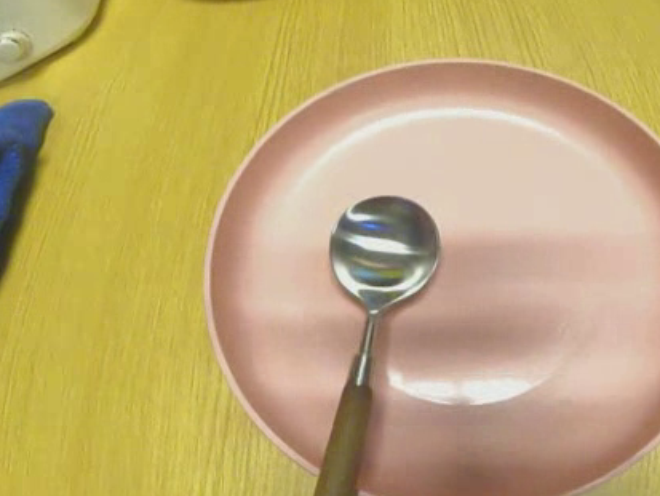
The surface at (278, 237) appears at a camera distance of 0.23 metres.
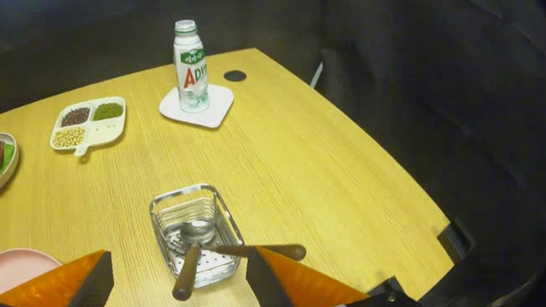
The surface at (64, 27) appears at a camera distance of 0.45 metres.
